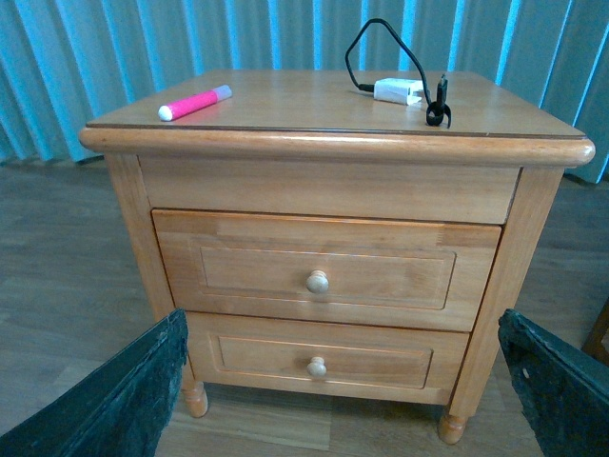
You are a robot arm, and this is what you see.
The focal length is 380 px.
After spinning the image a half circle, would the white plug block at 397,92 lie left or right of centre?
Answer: left
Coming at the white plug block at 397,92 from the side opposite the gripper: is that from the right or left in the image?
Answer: right
